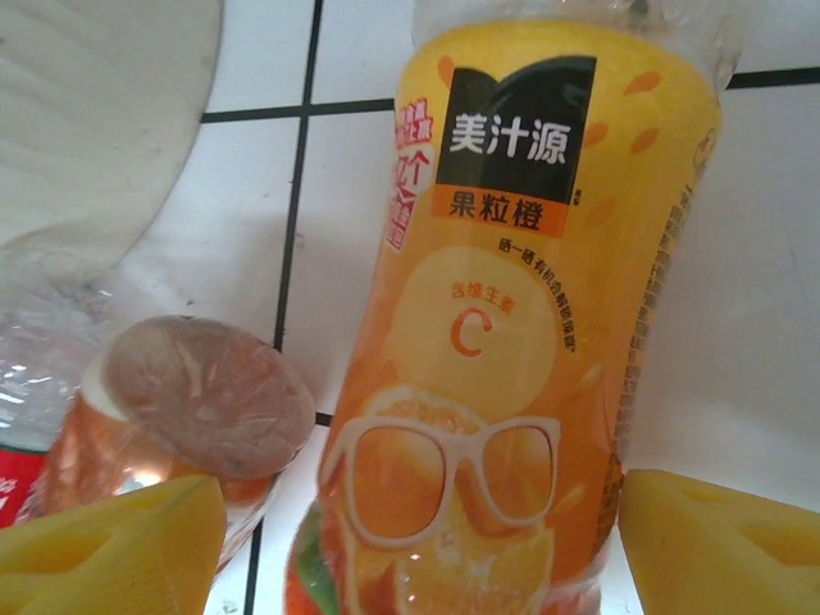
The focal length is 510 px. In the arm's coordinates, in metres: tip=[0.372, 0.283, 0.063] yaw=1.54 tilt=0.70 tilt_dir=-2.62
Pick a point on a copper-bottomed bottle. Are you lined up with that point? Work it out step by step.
Copper-bottomed bottle: pixel (194, 399)
Spot straight below the gripper: (421, 499)
Offset right in the picture ~ -0.055 m
Offset up in the picture ~ 0.018 m
Picture right, in the arm's axes = (cos(yaw), sin(yaw)) = (cos(1.54), sin(1.54)) = (0.031, 1.000)
Picture up, in the arm's axes = (-sin(yaw), cos(yaw)) = (-1.000, 0.031)
Move = offset right * picture right + offset up * picture up = -0.055 * (0.031, 1.000) + 0.018 * (-1.000, 0.031) = (-0.020, -0.054) m
Goal = tip + move = (0.372, 0.283) + (-0.020, -0.054) = (0.352, 0.229) m
Distance to move = sqrt((-0.020)**2 + (-0.054)**2) = 0.058 m
Lined up (within 0.02 m)? 0.058 >= 0.02, so no
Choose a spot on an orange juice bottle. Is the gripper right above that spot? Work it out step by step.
Orange juice bottle: pixel (513, 332)
Spot straight below the gripper: (421, 499)
Offset right in the picture ~ 0.021 m
Offset up in the picture ~ 0.030 m
Picture right, in the arm's axes = (cos(yaw), sin(yaw)) = (cos(1.54), sin(1.54)) = (0.031, 1.000)
Picture up, in the arm's axes = (-sin(yaw), cos(yaw)) = (-1.000, 0.031)
Move = offset right * picture right + offset up * picture up = 0.021 * (0.031, 1.000) + 0.030 * (-1.000, 0.031) = (-0.029, 0.022) m
Goal = tip + move = (0.372, 0.283) + (-0.029, 0.022) = (0.343, 0.305) m
Distance to move = sqrt((-0.029)**2 + 0.022**2) = 0.036 m
Lined up (within 0.02 m)? 0.036 >= 0.02, so no
